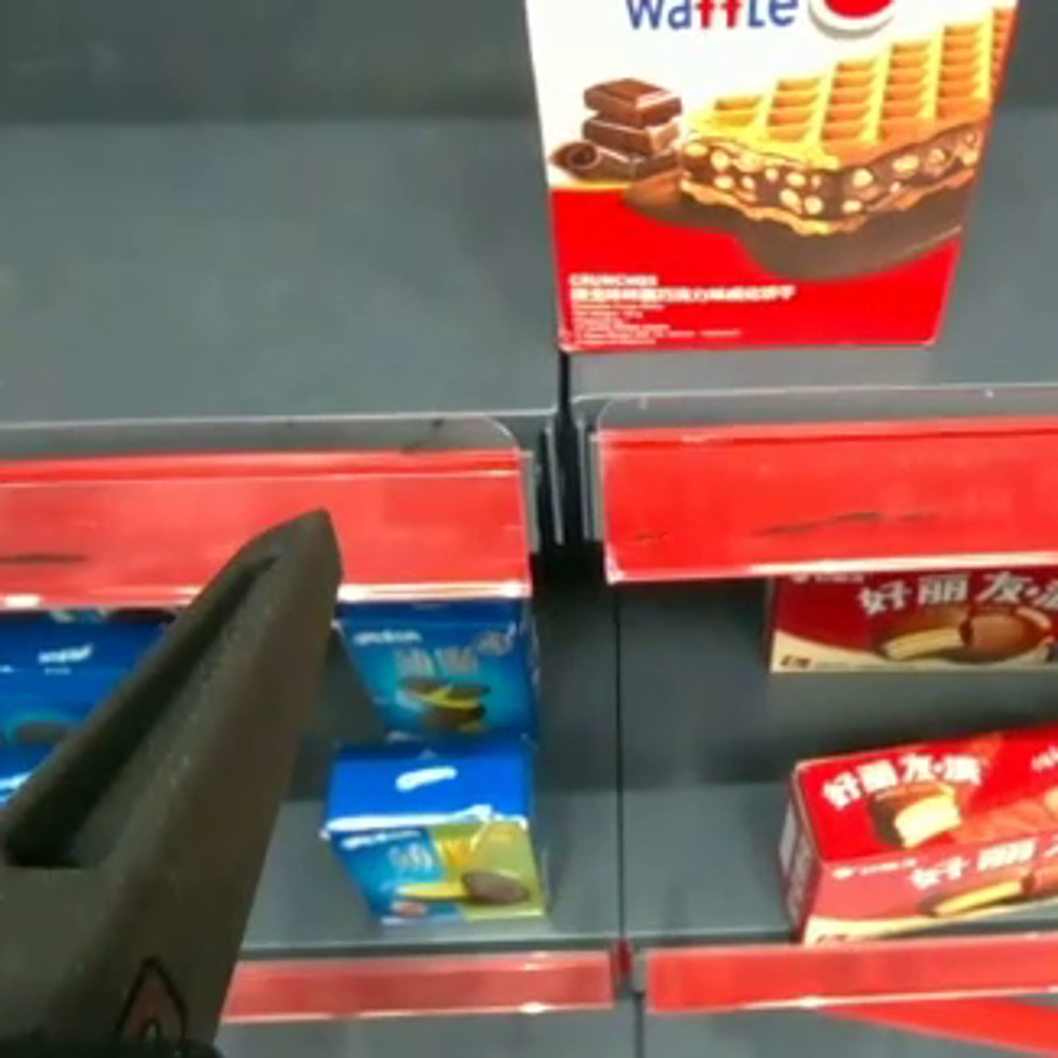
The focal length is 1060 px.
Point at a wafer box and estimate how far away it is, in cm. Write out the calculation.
Pixel: (764, 124)
Endpoints: (550, 175), (975, 175)
Size in pixels = 975 - 550 = 425 px
Actual size: about 9.8 cm
Distance from the camera = focal length * actual size / size in pixels = 1060 * 9.8 / 425 = 24.4 cm
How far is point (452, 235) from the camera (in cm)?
31.4
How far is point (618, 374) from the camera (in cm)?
27.7
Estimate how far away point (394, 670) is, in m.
0.581
